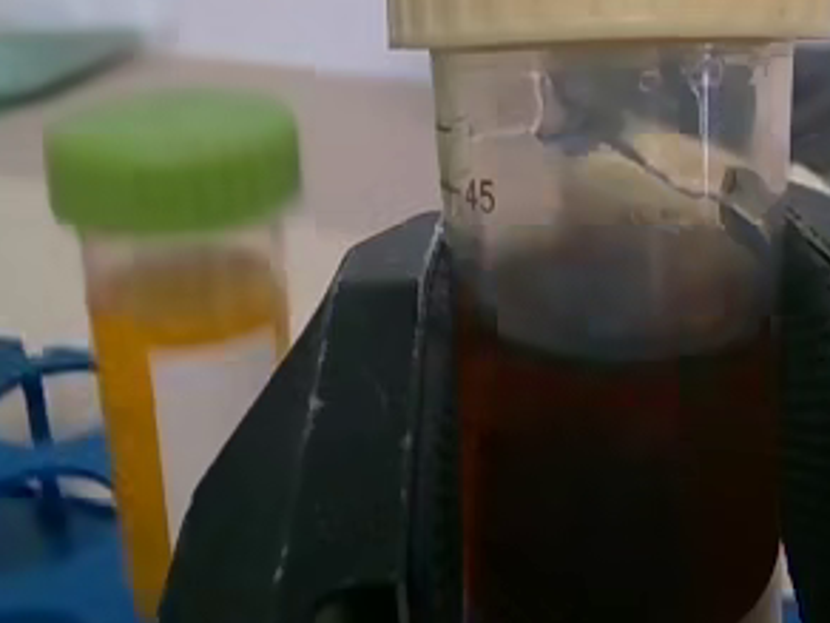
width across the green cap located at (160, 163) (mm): 31
